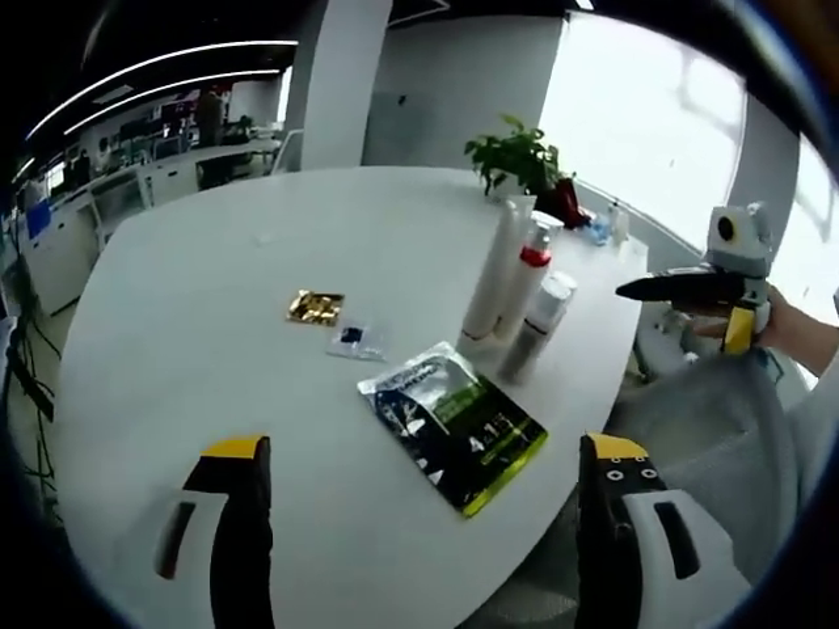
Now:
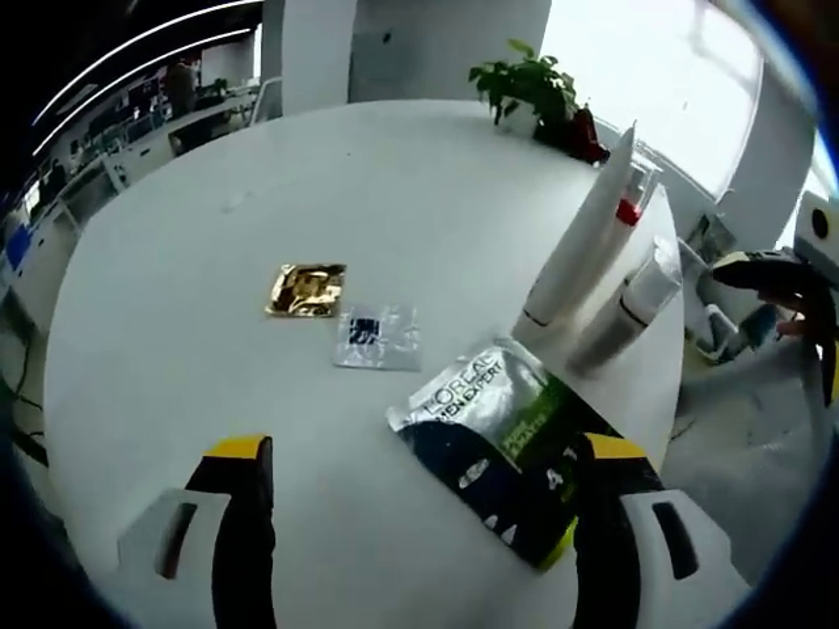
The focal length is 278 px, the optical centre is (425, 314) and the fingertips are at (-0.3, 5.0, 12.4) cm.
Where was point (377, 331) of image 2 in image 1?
[360, 336]
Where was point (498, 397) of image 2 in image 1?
[436, 382]
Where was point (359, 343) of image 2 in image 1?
[347, 342]
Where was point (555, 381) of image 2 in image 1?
[482, 378]
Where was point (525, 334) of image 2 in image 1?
[465, 348]
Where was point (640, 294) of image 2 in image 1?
[537, 310]
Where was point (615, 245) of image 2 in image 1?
[526, 281]
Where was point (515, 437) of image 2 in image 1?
[446, 409]
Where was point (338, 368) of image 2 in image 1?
[330, 356]
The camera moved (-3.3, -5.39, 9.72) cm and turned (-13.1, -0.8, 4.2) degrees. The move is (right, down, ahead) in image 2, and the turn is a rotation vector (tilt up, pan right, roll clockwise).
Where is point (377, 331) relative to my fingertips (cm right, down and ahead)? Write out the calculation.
Same point in image 1: (360, 336)
Lens distortion: small
Corrected for the turn = (360, 336) rotated by (13.1, 0.8, -4.2) degrees = (363, 277)
Parallax in y = 277 - 331 = -54 px
Pixels from centre = 277 - 314 = -37 px
Depth = (focal length * move down - pixels from centre * move ahead) / parallax = (278 * (-5.39) - (-37) * 9.72) / (-54) = (-1498.42 - (-359.64)) / (-54) = -1138.78 / (-54) = 21.1 cm
Right of the camera = (x - centre x) * depth / focal length = (377 - 425) * 21.1 / 278 = -3.6 cm
Down from the camera = (y - centre y) * depth / focal length = (331 - 314) * 21.1 / 278 = 1.3 cm
From the fingertips = (right, down, depth) - fingertips = (-3.6, 1.3, 21.1) - (-0.3, 5.0, 12.4) = (-3.3, -3.7, 8.7) cm
Would the fingertips close on that exact spot? no
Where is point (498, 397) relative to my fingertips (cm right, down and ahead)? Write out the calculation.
Same point in image 1: (436, 382)
Lens distortion: small
Corrected for the turn = (436, 382) rotated by (13.1, 0.8, -4.2) degrees = (442, 316)
Parallax in y = 316 - 397 = -81 px
Pixels from centre = 316 - 314 = 2 px
Depth = (focal length * move down - pixels from centre * move ahead) / parallax = (278 * (-5.39) - 2 * 9.72) / (-81) = (-1498.42 - 19.44) / (-81) = -1517.86 / (-81) = 18.7 cm
Right of the camera ~ 5.3 cm
Down from the camera ~ 6.0 cm
From the fingertips = (right, down, depth) - fingertips = (5.3, 6.0, 18.7) - (-0.3, 5.0, 12.4) = (5.6, 1.0, 6.3) cm
Would the fingertips close on that exact spot? no
